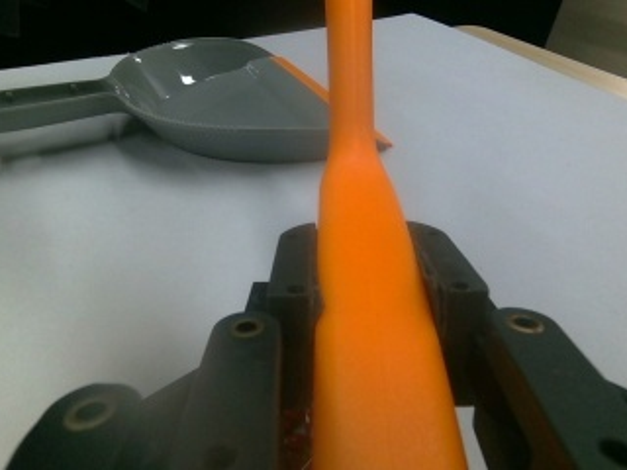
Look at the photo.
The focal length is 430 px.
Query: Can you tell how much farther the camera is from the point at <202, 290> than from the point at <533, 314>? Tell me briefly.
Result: Close to 10.8 centimetres.
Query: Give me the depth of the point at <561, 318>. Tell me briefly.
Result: It's roughly 16.6 centimetres from the lens.
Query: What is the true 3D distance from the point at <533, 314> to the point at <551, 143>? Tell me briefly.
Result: That's roughly 24.1 centimetres.
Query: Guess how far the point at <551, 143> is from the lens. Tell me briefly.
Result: 27.0 centimetres from the camera.
